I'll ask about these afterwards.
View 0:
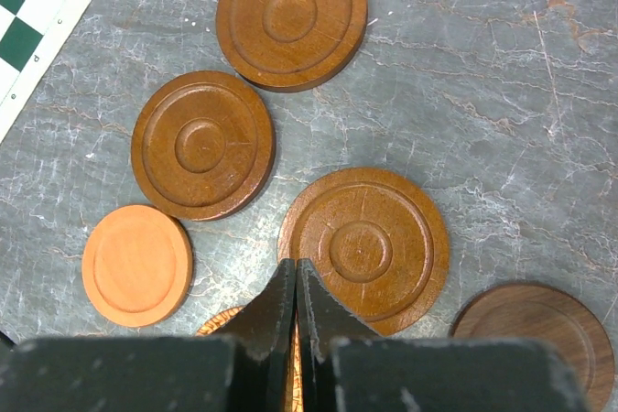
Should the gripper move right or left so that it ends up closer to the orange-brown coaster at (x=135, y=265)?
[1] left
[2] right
[1] left
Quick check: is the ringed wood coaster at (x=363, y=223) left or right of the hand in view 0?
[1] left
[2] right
[2] right
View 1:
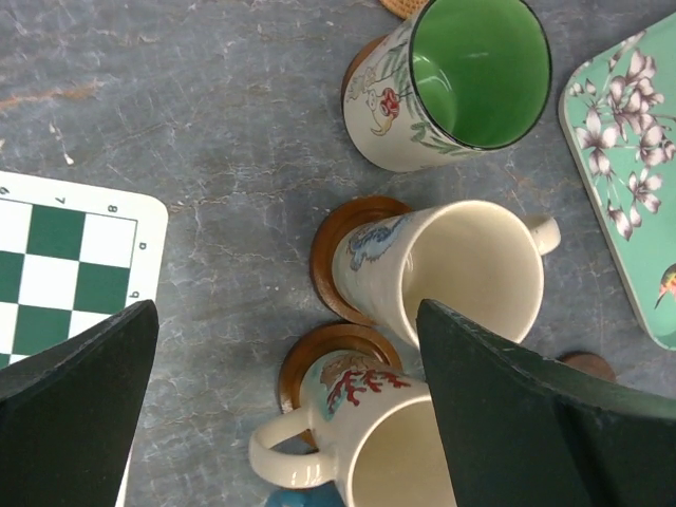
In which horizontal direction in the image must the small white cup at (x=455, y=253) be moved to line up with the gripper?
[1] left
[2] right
[1] left
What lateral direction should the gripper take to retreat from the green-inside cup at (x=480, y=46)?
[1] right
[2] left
[2] left
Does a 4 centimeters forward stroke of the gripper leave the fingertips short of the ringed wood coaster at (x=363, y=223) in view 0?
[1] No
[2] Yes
[2] Yes
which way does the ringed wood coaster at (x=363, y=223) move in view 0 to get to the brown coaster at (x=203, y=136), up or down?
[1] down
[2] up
[2] up
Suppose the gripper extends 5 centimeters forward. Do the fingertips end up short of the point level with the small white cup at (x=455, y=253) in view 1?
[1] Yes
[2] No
[1] Yes
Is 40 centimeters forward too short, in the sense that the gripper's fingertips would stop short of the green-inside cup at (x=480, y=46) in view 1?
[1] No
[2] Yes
[1] No
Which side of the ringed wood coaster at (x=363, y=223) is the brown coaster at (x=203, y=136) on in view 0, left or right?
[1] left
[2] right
[1] left
